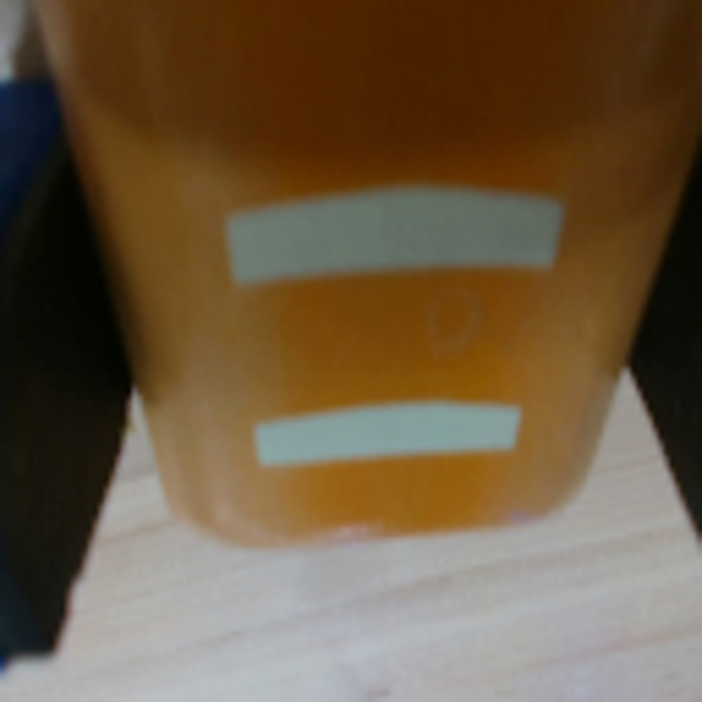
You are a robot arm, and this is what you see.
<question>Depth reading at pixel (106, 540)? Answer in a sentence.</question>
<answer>The distance from the camera to pixel (106, 540) is 0.110 meters.</answer>
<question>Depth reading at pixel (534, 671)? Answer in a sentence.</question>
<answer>The distance from the camera to pixel (534, 671) is 0.151 meters.</answer>
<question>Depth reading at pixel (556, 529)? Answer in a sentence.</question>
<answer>The distance from the camera to pixel (556, 529) is 0.118 meters.</answer>
